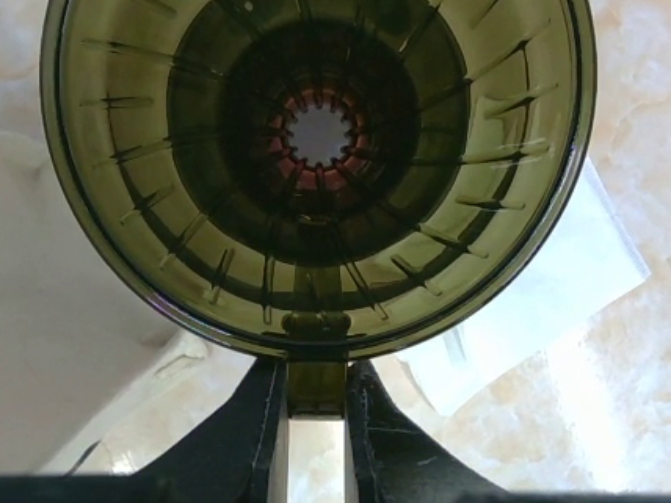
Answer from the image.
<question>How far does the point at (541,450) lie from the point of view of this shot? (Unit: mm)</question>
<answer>About 340 mm.</answer>
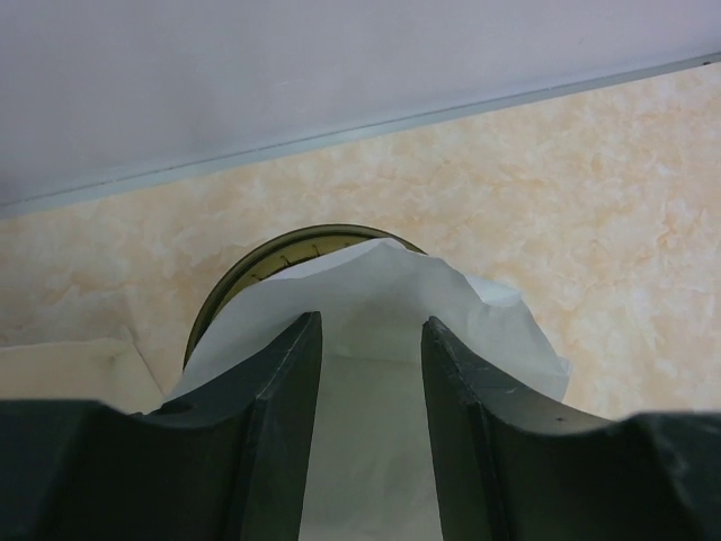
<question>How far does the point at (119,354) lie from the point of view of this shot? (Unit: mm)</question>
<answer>About 315 mm.</answer>
